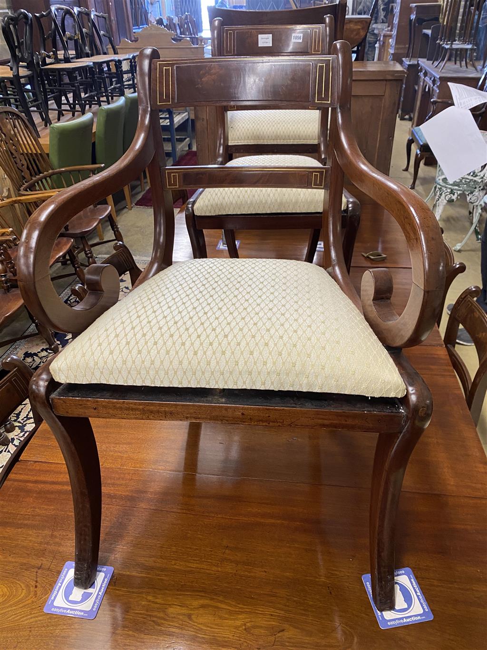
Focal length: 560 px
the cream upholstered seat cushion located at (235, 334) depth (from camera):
28 in.
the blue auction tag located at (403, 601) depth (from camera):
32 in.
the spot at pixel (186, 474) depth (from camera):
40 in.
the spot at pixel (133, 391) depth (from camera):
29 in.
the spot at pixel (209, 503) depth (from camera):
38 in.
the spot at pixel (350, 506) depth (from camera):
38 in.
